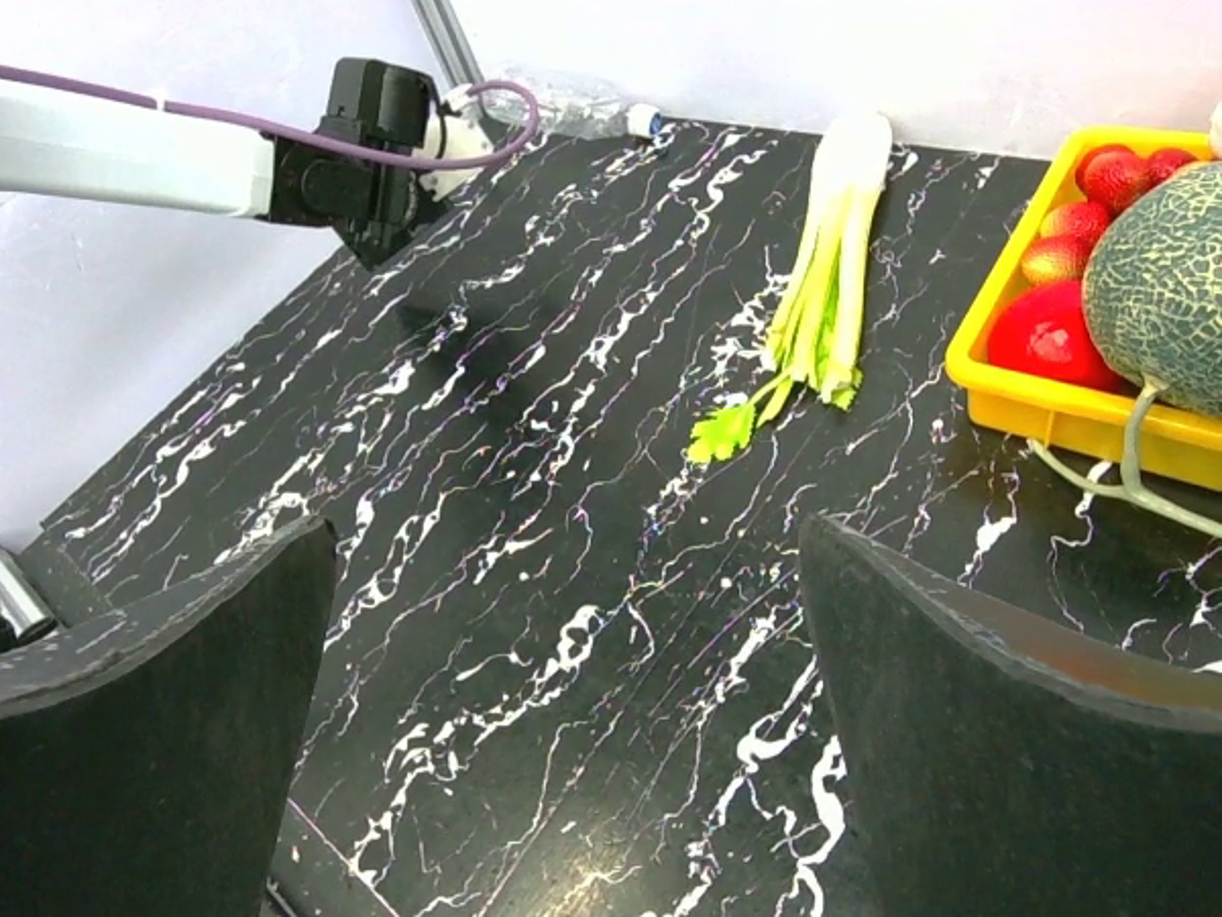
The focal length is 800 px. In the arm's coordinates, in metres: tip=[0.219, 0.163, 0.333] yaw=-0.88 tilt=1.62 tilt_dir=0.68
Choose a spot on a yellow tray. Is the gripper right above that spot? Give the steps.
Yellow tray: at (1080, 418)
Where the gripper would land: (788, 916)
Error right in the picture ≈ 0.205 m
Error up in the picture ≈ 0.217 m
Picture right, in the arm's axes = (cos(yaw), sin(yaw)) = (cos(-0.88), sin(-0.88)) = (0.637, -0.771)
Picture up, in the arm's axes = (-sin(yaw), cos(yaw)) = (0.771, 0.637)
Move = error right * picture right + error up * picture up = 0.205 * (0.637, -0.771) + 0.217 * (0.771, 0.637) = (0.298, -0.020) m
Goal = tip + move = (0.219, 0.163) + (0.298, -0.020) = (0.517, 0.143) m
Length of the move = sqrt(0.298^2 + (-0.020)^2) = 0.299 m
Lined up (within 0.02 m)? 0.299 >= 0.02, so no
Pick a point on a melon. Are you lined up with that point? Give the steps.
Melon: at (1151, 284)
Where the gripper would land: (788, 916)
Error right in the picture ≈ 0.217 m
Error up in the picture ≈ 0.202 m
Picture right, in the arm's axes = (cos(yaw), sin(yaw)) = (cos(-0.88), sin(-0.88)) = (0.637, -0.771)
Picture up, in the arm's axes = (-sin(yaw), cos(yaw)) = (0.771, 0.637)
Move = error right * picture right + error up * picture up = 0.217 * (0.637, -0.771) + 0.202 * (0.771, 0.637) = (0.294, -0.039) m
Goal = tip + move = (0.219, 0.163) + (0.294, -0.039) = (0.513, 0.124) m
Length of the move = sqrt(0.294^2 + (-0.039)^2) = 0.297 m
Lined up (within 0.02 m)? 0.297 >= 0.02, so no
